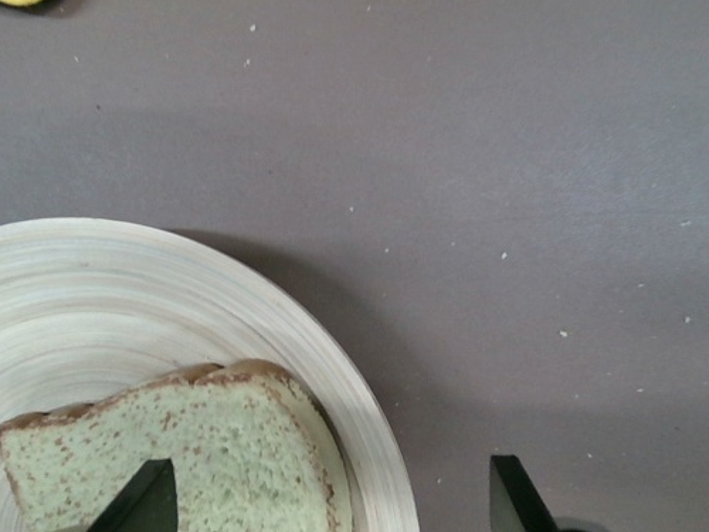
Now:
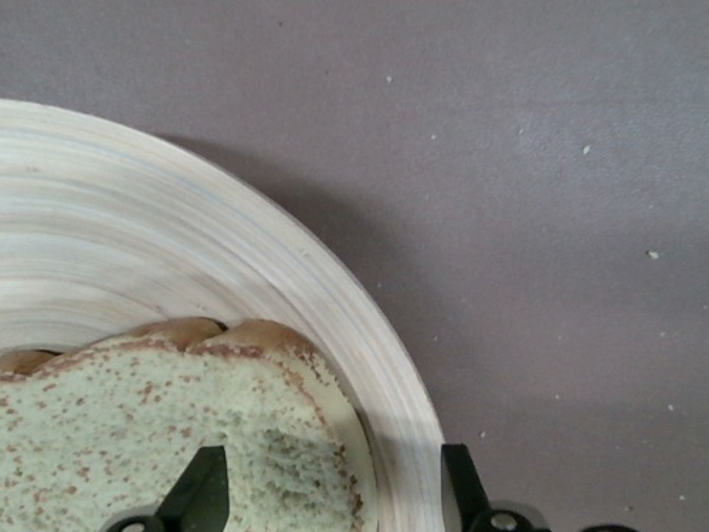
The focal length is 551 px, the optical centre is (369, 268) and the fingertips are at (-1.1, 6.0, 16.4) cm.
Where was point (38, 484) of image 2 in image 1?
[83, 510]
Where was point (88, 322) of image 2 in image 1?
[123, 379]
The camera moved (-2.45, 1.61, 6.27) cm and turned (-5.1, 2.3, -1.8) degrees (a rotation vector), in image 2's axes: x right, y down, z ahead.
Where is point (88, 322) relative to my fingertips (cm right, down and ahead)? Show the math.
In image 1: (123, 379)
Lens distortion: small
With the camera's turn undone = (123, 379) rotated by (5.1, -2.3, 1.8) degrees = (97, 322)
Shift in x = 97 - 88 = 9 px, too small to triangulate
Estimated depth ≈ 18.8 cm
Right of the camera = (x - centre x) · depth / focal length = (88 - 369) · 18.8 / 551 = -9.6 cm
Down from the camera = (y - centre y) · depth / focal length = (322 - 268) · 18.8 / 551 = 1.8 cm
Offset = (right, down, depth) - fingertips = (-9.6, 1.8, 18.8) - (-1.1, 6.0, 16.4) = (-8.5, -4.2, 2.4) cm
Between the fingers? no
